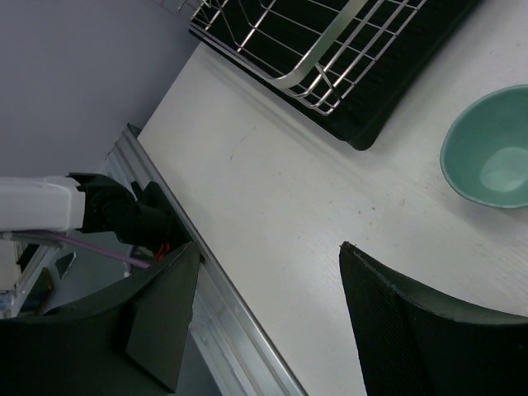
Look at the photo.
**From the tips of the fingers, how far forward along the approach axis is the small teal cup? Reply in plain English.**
In the gripper's forward direction, the gap from the tips to the small teal cup measures 5.2 inches.

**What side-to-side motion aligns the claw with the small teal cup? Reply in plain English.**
To line the gripper up with the small teal cup, it needs to move 7.3 inches right.

